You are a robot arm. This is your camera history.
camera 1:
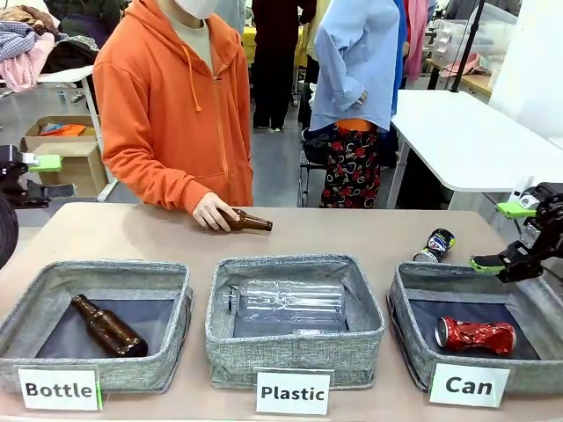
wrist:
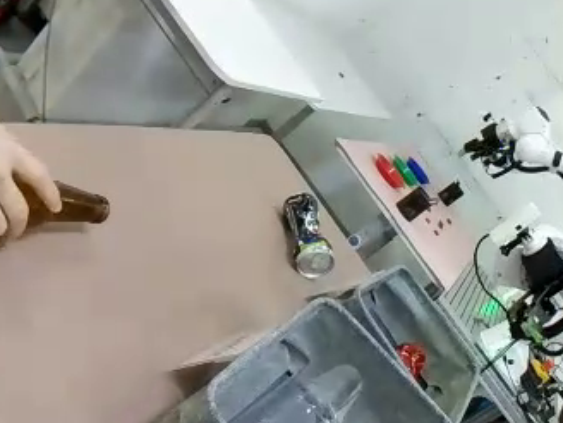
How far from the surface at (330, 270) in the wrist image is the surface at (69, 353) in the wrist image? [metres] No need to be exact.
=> about 0.5m
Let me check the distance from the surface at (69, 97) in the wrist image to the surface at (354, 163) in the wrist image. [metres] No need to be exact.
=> about 1.0m
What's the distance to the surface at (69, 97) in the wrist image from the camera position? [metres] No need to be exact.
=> about 2.1m
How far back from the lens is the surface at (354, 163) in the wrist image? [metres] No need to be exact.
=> about 2.0m
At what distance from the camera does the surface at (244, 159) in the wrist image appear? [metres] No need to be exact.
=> about 1.0m
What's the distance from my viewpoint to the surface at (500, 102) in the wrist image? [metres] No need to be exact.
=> about 3.2m
